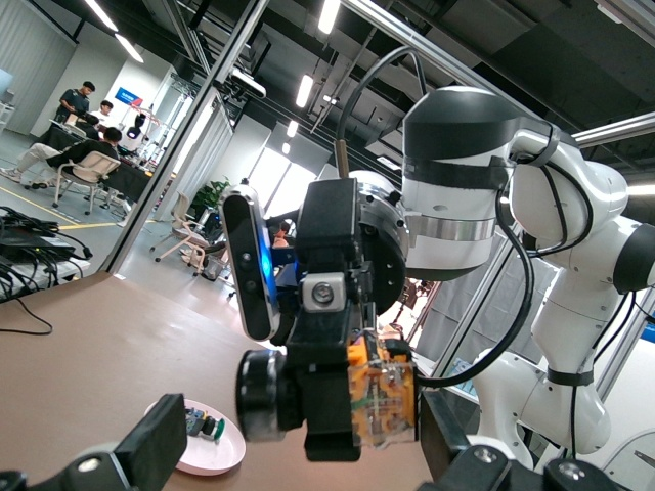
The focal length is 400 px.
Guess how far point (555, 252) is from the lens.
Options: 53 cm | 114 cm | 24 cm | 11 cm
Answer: 53 cm
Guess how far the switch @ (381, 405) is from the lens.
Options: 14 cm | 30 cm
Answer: 14 cm
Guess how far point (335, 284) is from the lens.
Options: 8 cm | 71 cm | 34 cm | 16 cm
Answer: 16 cm
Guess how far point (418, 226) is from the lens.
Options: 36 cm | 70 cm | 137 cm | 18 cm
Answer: 36 cm
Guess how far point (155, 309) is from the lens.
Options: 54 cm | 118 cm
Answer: 118 cm
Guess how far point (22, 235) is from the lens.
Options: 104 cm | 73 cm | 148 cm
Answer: 104 cm
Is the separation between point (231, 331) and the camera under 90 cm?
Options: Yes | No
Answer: No
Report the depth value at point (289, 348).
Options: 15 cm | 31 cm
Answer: 15 cm
